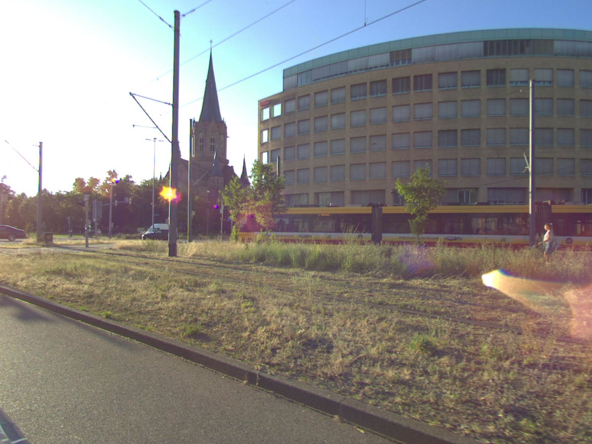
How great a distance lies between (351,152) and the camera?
50943mm

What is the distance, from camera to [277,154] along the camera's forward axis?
58.2m

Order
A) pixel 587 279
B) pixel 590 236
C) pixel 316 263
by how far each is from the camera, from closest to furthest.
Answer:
pixel 587 279 → pixel 316 263 → pixel 590 236

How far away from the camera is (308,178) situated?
178 ft

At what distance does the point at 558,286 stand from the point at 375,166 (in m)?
42.5

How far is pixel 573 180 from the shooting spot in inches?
1799

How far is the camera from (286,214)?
61.2 feet

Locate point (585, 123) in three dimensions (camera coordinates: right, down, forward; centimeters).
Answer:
(3470, -1148, 4602)

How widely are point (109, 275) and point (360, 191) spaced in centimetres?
4295

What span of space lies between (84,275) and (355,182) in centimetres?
4305

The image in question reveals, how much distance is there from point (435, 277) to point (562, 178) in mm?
46037

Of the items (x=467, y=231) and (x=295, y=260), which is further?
(x=467, y=231)

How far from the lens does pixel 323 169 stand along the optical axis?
52871 millimetres

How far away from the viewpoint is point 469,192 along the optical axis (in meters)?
46.8

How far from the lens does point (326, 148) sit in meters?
52.8

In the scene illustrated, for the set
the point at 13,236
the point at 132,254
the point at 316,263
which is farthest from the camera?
the point at 13,236

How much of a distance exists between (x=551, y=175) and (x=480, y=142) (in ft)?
29.7

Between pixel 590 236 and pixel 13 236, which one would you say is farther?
pixel 13 236

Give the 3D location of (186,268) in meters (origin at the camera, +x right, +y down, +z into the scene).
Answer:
(-3.60, 1.49, 12.28)

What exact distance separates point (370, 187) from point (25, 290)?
148ft

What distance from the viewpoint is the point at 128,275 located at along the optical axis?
10.4 m

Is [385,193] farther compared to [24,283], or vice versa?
[385,193]

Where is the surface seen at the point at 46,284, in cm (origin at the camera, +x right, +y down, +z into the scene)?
(-578, 140, 855)
